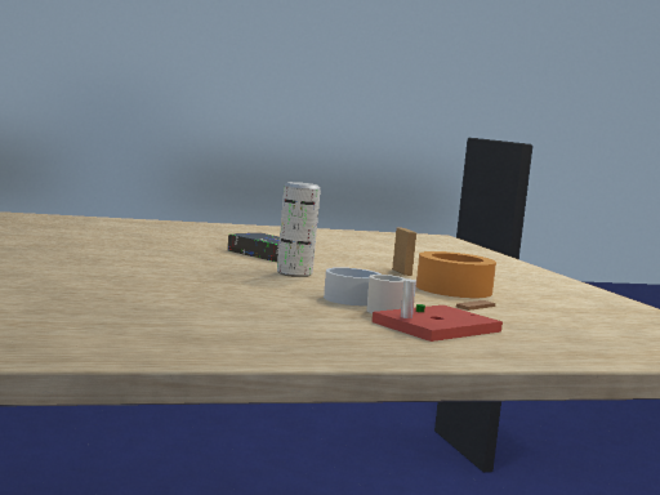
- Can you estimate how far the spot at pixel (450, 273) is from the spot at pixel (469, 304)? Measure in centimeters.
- 8.4 centimetres
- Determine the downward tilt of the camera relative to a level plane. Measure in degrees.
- 8°
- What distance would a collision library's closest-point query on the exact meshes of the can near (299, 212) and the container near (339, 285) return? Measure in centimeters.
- 10.8 centimetres
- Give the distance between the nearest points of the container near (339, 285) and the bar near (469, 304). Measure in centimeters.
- 10.3 centimetres
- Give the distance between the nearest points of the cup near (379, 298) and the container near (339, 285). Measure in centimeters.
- 1.3 centimetres
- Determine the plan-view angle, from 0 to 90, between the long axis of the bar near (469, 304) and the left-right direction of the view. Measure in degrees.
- 45°
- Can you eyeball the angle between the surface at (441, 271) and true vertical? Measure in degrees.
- 0°
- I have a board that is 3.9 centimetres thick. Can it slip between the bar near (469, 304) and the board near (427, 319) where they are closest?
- yes
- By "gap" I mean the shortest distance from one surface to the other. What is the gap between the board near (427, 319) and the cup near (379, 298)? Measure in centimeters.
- 1.3 centimetres
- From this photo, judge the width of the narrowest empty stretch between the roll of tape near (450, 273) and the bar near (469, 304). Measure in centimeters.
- 3.5 centimetres
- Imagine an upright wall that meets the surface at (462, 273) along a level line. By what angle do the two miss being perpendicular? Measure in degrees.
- 90°
